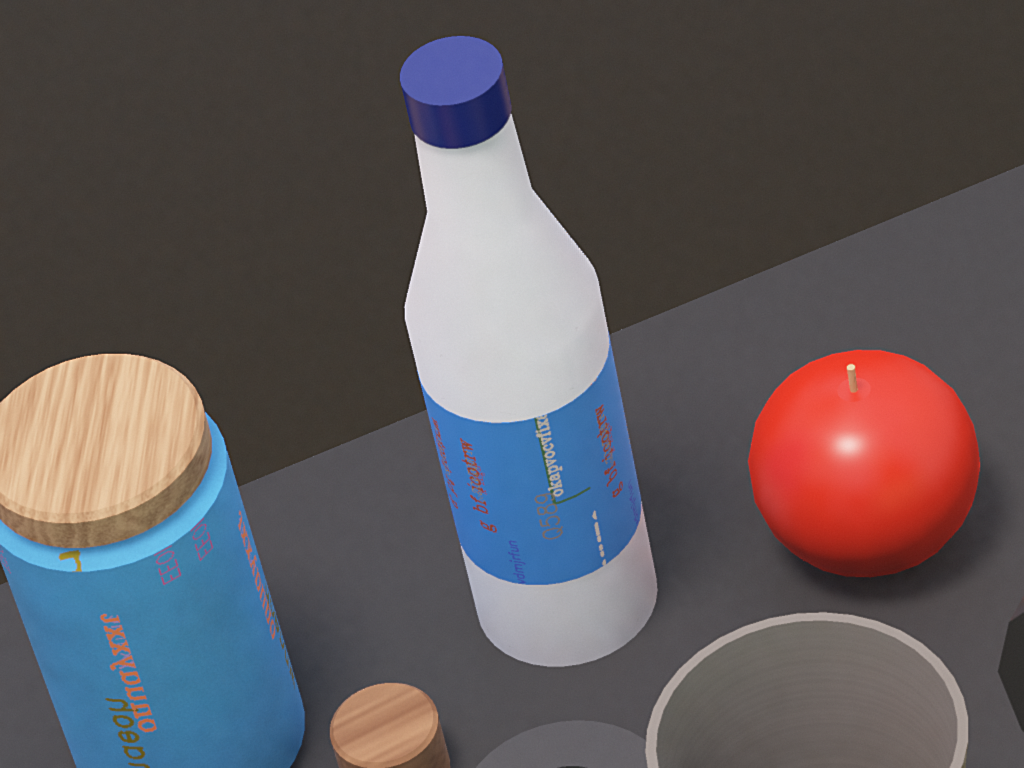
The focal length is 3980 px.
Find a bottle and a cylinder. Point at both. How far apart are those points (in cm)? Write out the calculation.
Bottle: pixel (519, 380), depth ≈ 119.7 cm
Cylinder: pixel (388, 729), depth ≈ 124.9 cm
Difference across the image ≈ 11.7 cm
Depth difference = 124.9 - 119.7 = 5.2 cm
Total distance = sqrt(difference across the image^2 + depth difference^2) = sqrt(11.7^2 + 5.2^2) = 12.8 cm
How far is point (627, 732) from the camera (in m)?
1.242
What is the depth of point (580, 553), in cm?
125.5
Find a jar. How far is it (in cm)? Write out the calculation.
Position in the image: (141, 572)
Edges: (19, 612), (253, 541)
Size in pixels = sqrt((253 - 19)^2 + (612 - 541)^2) = 245 px
Real size ≈ 7.4 cm
Distance = focal length * real size / size in pixels = 3980 * 7.4 / 245 = 120.2 cm
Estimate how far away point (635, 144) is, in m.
1.846
